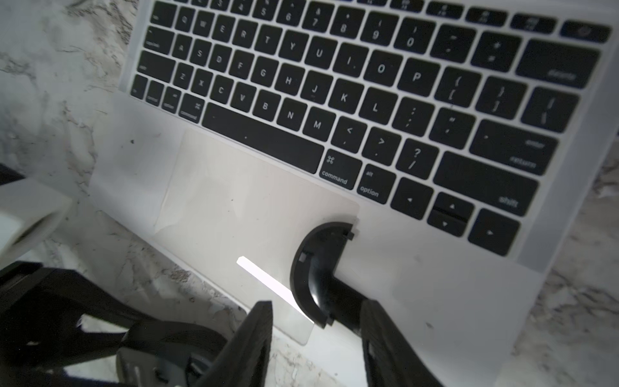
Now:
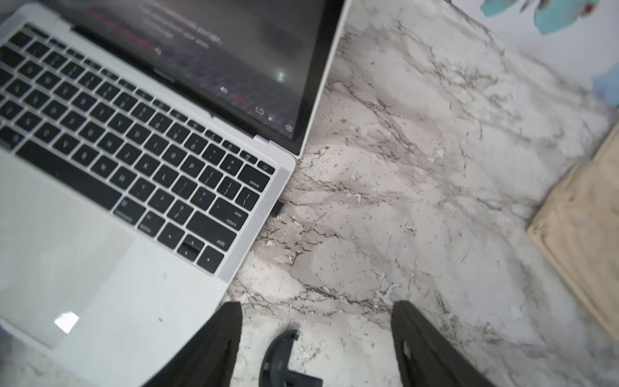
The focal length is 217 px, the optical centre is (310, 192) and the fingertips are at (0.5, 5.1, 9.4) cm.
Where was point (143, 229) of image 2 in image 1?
[367, 193]
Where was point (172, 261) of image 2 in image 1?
[427, 237]
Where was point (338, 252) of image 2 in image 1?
out of view
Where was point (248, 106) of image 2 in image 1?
out of view
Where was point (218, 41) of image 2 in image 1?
out of view
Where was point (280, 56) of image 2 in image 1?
out of view
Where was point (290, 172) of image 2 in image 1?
out of view
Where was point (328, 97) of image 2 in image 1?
out of view
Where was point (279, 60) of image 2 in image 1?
out of view
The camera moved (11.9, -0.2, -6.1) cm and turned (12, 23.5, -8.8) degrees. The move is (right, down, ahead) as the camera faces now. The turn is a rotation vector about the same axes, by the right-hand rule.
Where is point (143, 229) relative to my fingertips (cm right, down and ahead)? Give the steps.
Match in image 1: (367, 193)
Lens distortion: small
With the camera's turn undone = (367, 193) rotated by (-12, -23.5, 8.8) degrees = (272, 241)
Disparity in x = 272 - 143 = 129 px
Pixels from centre = 272 - 310 = -38 px
Depth = (focal length * move right - pixels from centre * move ahead) / disparity = (217 * 11.9 - (-38) * (-6.1)) / 129 = (2582.3 - 231.8) / 129 = 2350.5 / 129 = 18.2 cm
Right of the camera ≈ -14.1 cm
Down from the camera ≈ 2.9 cm
From the fingertips = (right, down, depth) - fingertips = (-14.1, 2.9, 18.2) - (0.5, 5.1, 9.4) = (-14.6, -2.2, 8.8) cm
Would the fingertips close on that exact spot? no
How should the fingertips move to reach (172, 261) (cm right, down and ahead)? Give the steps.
Match in image 1: (427, 237)
Lens distortion: small
With the camera's turn undone = (427, 237) rotated by (-12, -23.5, 8.8) degrees = (322, 290)
Disparity in x = 322 - 172 = 150 px
Pixels from centre = 322 - 310 = 12 px
Depth = (focal length * move right - pixels from centre * move ahead) / disparity = (217 * 11.9 - 12 * (-6.1)) / 150 = (2582.3 - (-73.2)) / 150 = 2655.5 / 150 = 17.7 cm
Right of the camera ≈ -11.3 cm
Down from the camera ≈ 5.3 cm
From the fingertips = (right, down, depth) - fingertips = (-11.3, 5.3, 17.7) - (0.5, 5.1, 9.4) = (-11.8, 0.2, 8.3) cm
Would the fingertips close on that exact spot? no
